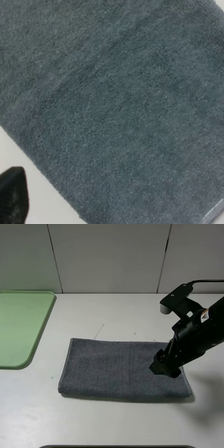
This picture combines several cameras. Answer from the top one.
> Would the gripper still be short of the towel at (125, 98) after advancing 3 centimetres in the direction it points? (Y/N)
Y
